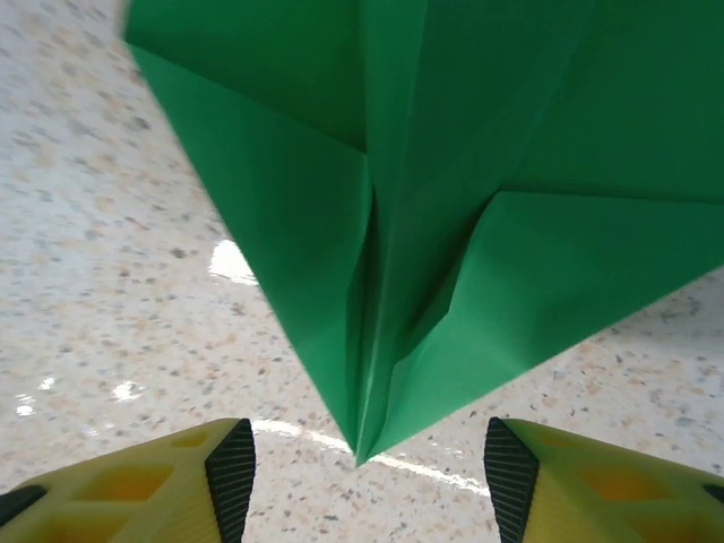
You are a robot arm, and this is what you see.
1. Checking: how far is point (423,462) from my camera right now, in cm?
14.2 centimeters
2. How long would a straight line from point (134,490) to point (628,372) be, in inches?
4.5 inches
